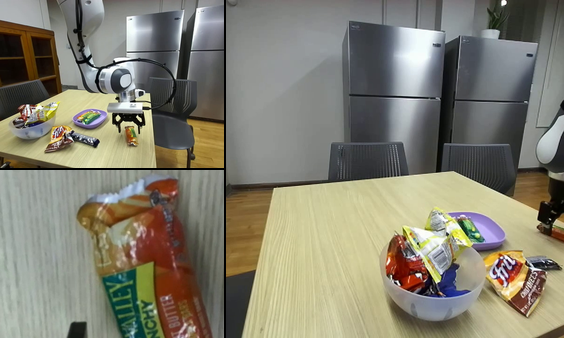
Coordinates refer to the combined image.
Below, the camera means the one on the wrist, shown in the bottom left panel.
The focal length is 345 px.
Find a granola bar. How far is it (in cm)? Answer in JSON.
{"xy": [155, 313], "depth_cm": 15.5}
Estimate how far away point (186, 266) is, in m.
0.15
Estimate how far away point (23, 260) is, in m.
0.18
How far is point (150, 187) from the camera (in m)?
0.14
